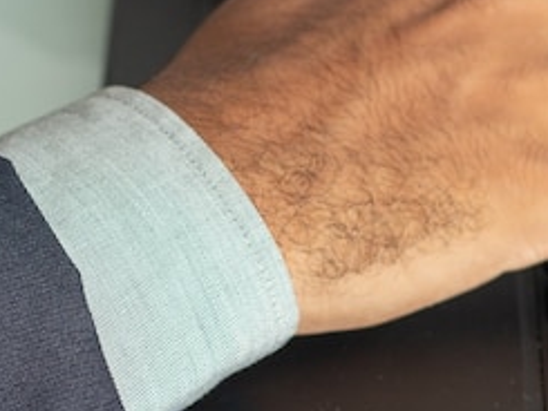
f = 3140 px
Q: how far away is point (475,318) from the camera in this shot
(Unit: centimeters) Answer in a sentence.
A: In camera coordinates, point (475,318) has a depth of 68.3 centimeters.
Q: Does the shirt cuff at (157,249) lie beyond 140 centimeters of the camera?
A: No
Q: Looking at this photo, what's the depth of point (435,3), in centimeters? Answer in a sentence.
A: Point (435,3) has a depth from the camera of 71.2 centimeters.
